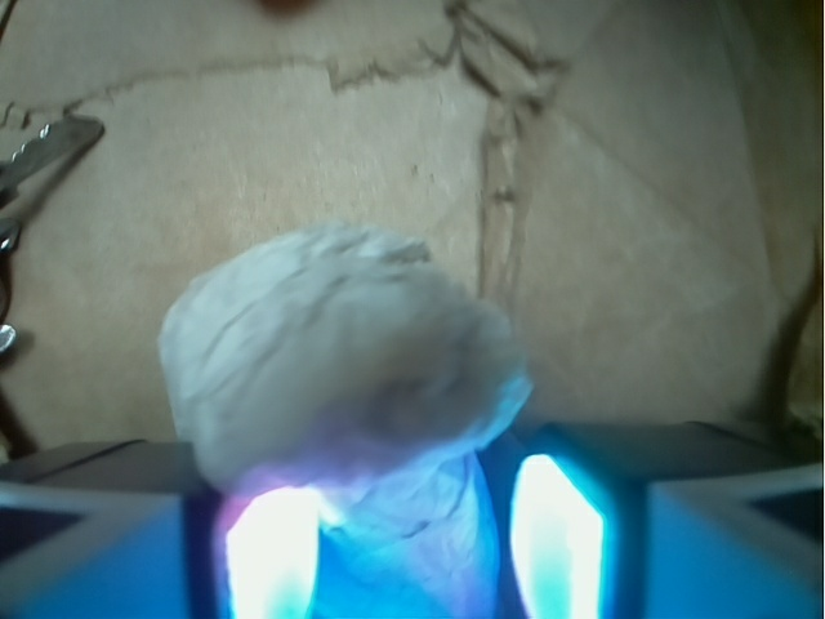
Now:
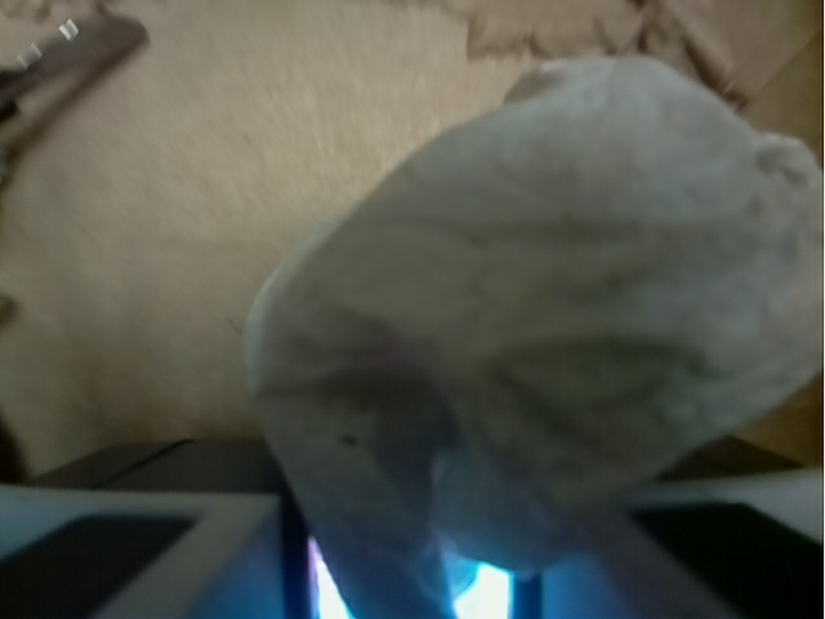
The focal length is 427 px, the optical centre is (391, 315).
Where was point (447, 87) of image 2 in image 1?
[321, 116]
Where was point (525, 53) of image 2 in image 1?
[375, 78]
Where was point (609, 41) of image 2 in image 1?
[433, 53]
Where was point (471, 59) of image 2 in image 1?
[335, 92]
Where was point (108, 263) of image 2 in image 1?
[97, 293]
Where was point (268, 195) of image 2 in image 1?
[204, 221]
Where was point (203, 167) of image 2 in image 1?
[155, 209]
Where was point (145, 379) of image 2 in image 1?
[132, 378]
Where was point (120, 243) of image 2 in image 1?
[103, 276]
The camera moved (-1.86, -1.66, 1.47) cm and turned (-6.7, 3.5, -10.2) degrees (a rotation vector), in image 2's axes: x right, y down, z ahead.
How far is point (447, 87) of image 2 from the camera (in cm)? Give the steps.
Match in image 1: (321, 116)
Lens distortion: small
Without the rotation = (321, 116) rotated by (6.7, -3.5, 10.2) degrees = (332, 37)
Disparity in x = 332 - 447 = -115 px
Pixels from centre = 332 - 391 = -59 px
Depth = (focal length · move right - pixels from centre · move ahead) / disparity = (427 · (-1.86) - (-59) · 1.47) / (-115) = (-794.22 - (-86.73)) / (-115) = -707.49 / (-115) = 6.2 cm
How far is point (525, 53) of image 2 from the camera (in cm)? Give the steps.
Match in image 1: (375, 78)
Lens distortion: too large to triangulate
Depth ≈ 5.9 cm
